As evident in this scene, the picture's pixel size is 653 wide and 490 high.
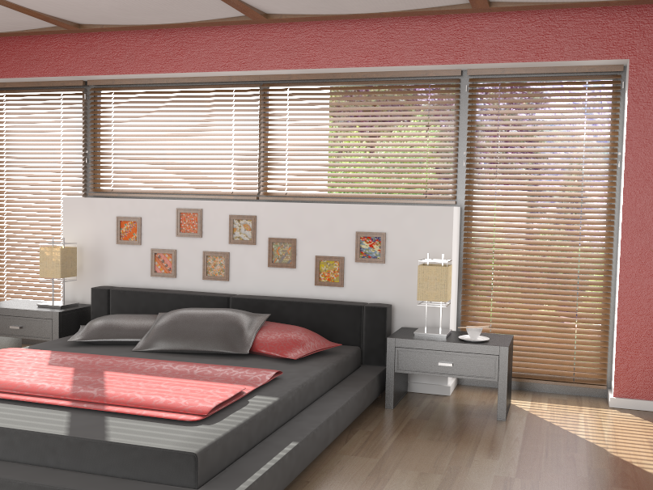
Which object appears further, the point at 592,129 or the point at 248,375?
the point at 592,129

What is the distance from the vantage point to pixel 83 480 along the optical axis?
8.45ft

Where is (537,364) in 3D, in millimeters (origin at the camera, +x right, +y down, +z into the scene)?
(1380, 780, 4631)

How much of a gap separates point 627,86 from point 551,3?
0.71 m

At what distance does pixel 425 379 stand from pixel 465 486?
155 centimetres

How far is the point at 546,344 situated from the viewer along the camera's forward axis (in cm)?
460

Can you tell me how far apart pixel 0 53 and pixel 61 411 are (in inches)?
145

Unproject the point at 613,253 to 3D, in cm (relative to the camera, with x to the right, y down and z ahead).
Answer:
(182, 5, 447)

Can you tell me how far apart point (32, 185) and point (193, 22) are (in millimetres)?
2040

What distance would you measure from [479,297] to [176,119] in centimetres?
257

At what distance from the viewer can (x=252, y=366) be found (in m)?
3.88

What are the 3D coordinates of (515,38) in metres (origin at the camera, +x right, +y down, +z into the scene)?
(1.17, -1.28, 4.41)

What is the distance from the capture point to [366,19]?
4700 millimetres

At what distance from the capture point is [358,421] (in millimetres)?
3944

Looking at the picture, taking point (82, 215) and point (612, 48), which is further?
point (82, 215)

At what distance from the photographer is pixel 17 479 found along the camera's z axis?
8.47 feet

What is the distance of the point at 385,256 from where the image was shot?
463cm

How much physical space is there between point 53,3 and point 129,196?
1.61 m

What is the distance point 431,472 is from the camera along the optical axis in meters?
3.20

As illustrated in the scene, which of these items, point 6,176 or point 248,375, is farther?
point 6,176

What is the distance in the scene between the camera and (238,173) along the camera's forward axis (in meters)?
5.24

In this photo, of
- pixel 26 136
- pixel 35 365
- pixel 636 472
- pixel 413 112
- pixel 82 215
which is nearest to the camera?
pixel 636 472

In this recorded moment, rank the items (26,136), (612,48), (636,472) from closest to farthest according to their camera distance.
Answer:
1. (636,472)
2. (612,48)
3. (26,136)
